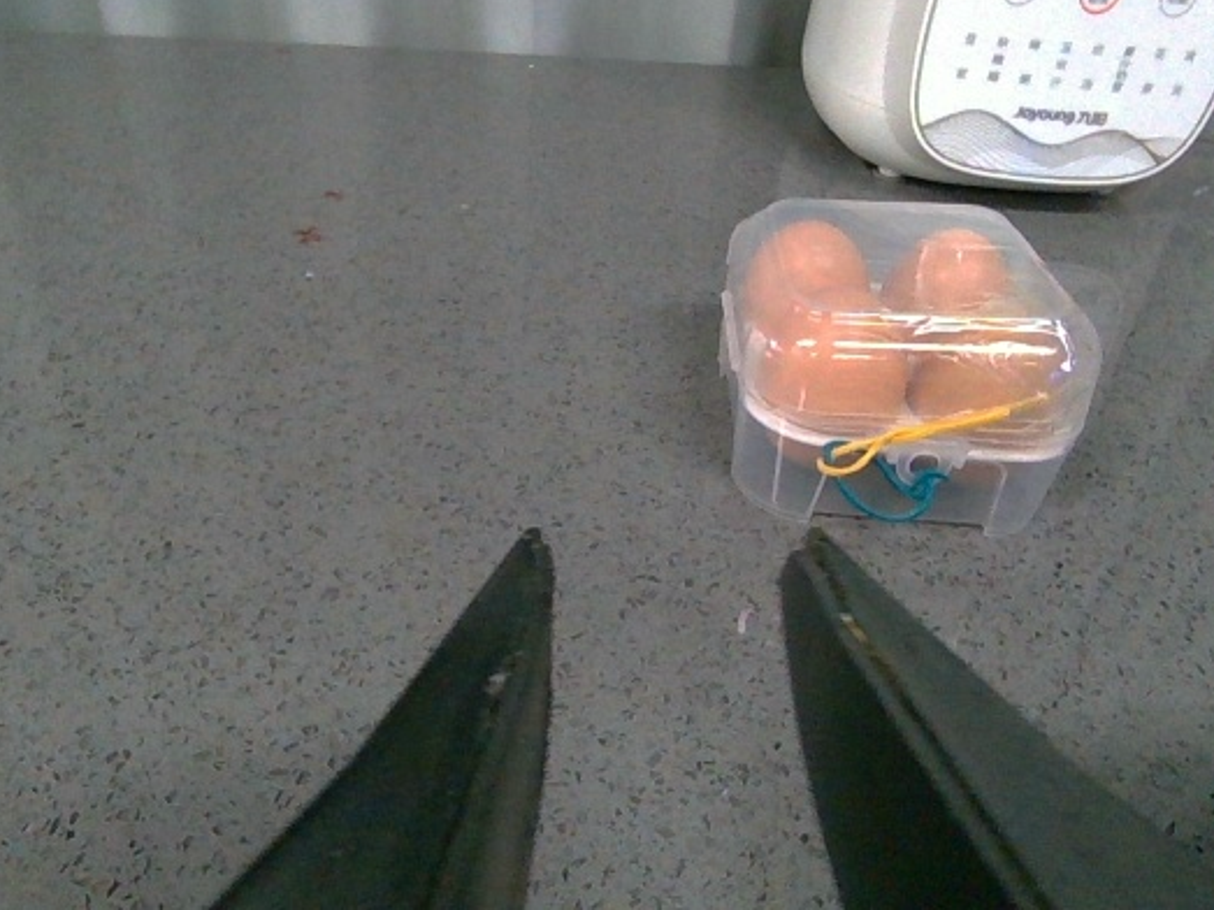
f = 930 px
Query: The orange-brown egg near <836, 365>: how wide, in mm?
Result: Around 39 mm.
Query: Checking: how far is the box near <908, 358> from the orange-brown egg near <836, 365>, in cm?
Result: Around 2.1 cm.
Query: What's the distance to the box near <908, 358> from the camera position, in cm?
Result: Around 25.1 cm.
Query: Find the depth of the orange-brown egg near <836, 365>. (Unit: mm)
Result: Around 248 mm.
